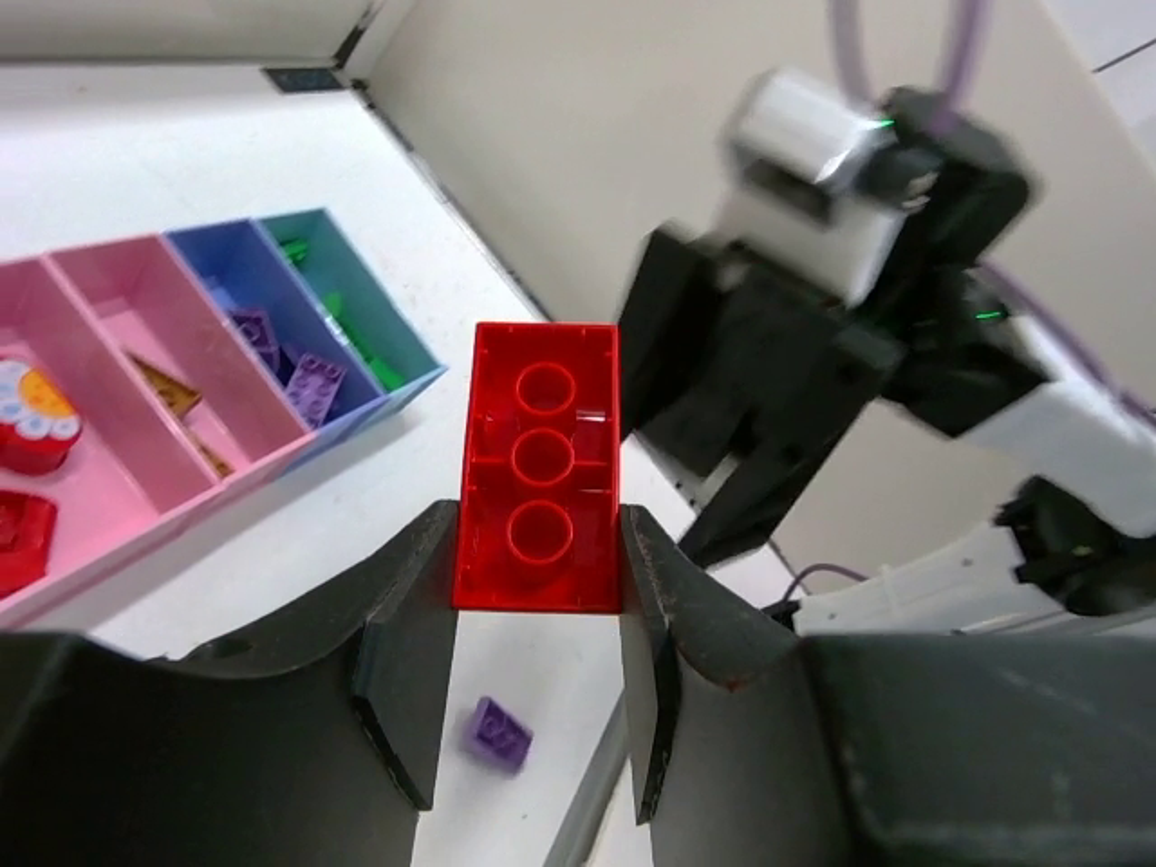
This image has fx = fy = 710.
I'm trying to figure out if the red lego near (539, 474) or the small purple brick near (499, 739) is closer to the camera. Which?
=> The red lego.
Give the true size of the red lego near (539, 474) along its longest axis. Use cm.
=> 6.2 centimeters.
Judging by the image, how wide do you think the red lego near (539, 474) is in cm?
=> 3.0 centimeters.
Does the small purple brick near (499, 739) stretch wider than 5 centimeters?
=> No.
